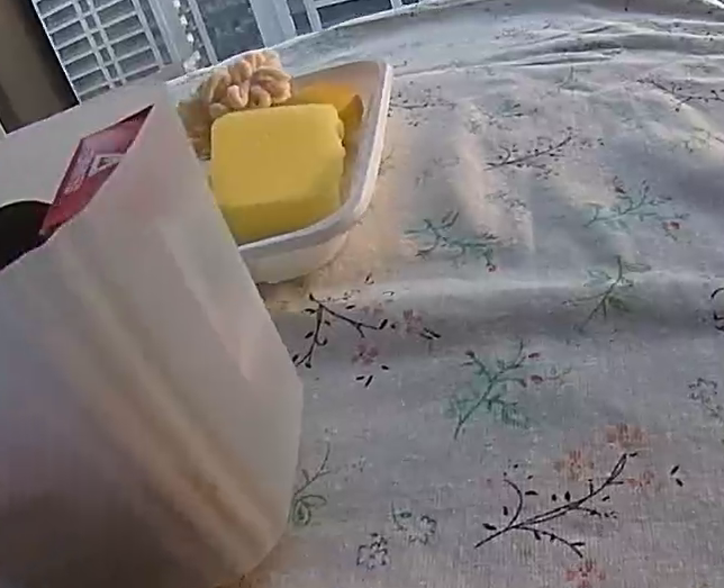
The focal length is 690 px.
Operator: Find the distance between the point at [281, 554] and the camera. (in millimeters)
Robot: 192 mm
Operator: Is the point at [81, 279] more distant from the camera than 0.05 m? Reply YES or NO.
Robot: YES
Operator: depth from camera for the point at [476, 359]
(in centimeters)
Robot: 22.9 cm
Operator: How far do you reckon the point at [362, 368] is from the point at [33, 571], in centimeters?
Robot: 13.0 cm
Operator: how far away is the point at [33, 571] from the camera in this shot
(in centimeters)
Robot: 18.1 cm
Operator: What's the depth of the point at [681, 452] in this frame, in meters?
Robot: 0.178 m
